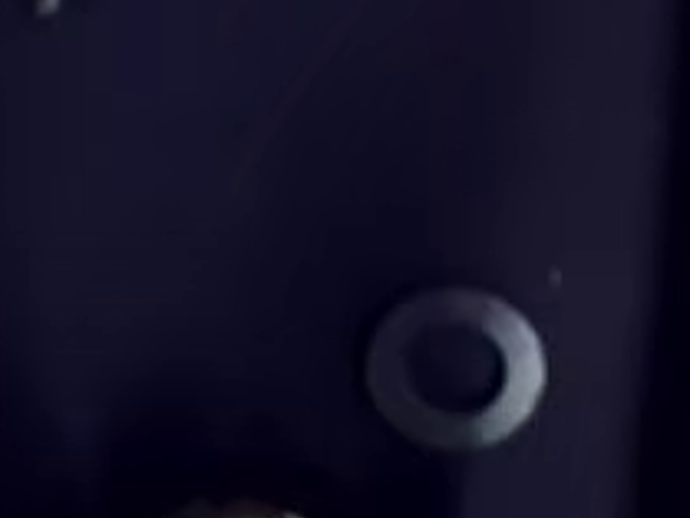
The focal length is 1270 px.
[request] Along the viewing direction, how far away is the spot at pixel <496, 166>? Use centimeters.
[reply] 15.7 centimeters.
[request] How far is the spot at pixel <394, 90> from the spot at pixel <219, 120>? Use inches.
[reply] 0.9 inches.
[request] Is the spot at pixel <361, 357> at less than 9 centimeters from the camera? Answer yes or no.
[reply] No.
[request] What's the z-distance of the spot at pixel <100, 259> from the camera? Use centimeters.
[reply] 16.6 centimeters.
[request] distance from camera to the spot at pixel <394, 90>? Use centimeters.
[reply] 15.5 centimeters.
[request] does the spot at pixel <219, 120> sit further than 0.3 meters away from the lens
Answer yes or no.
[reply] No.
